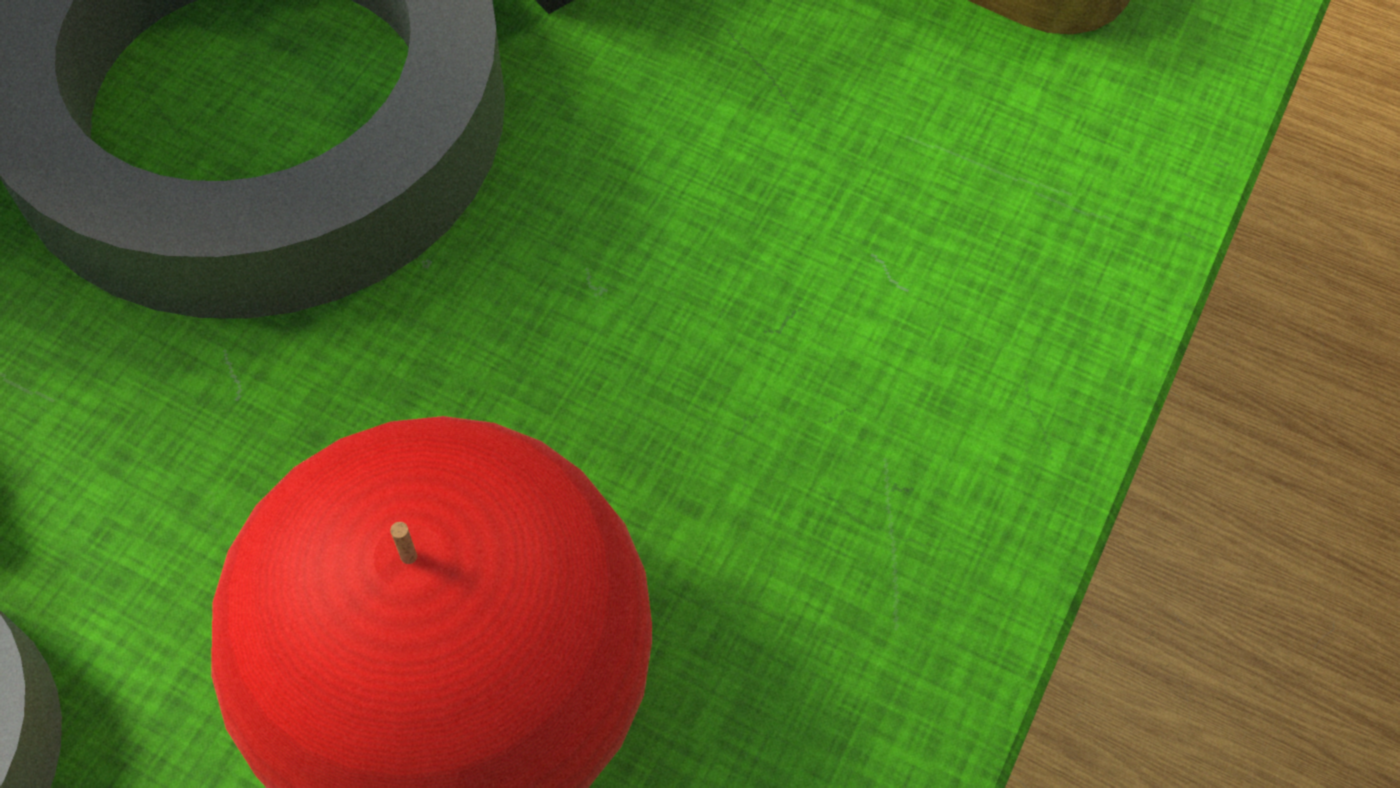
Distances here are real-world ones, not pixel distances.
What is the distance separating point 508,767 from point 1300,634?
0.942 meters

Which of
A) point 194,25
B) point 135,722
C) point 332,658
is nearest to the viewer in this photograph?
point 332,658

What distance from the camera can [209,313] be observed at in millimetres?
324

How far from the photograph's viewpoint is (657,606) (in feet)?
0.977

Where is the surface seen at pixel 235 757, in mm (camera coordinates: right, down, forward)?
(-86, 67, 282)

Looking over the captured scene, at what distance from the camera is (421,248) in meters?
0.333

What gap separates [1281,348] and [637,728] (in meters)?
0.992

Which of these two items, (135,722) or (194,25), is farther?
(194,25)

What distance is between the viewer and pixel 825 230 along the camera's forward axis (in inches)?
13.43

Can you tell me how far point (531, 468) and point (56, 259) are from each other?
148mm

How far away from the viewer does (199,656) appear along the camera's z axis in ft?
0.953

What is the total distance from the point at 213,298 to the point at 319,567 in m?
0.110

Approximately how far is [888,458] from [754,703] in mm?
59

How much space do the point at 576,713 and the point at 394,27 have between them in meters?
0.195

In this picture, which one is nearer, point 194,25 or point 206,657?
point 206,657

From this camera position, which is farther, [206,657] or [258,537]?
[206,657]

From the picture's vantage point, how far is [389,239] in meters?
0.322

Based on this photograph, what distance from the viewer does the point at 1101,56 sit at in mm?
368

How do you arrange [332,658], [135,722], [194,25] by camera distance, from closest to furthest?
[332,658] < [135,722] < [194,25]

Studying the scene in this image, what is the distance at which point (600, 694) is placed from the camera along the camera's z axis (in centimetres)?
23.8

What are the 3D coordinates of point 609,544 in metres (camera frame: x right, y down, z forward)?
(-0.015, 0.024, 0.246)

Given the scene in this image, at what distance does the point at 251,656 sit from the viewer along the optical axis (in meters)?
0.231

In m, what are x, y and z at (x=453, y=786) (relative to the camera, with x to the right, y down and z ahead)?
(-0.037, 0.059, 0.228)
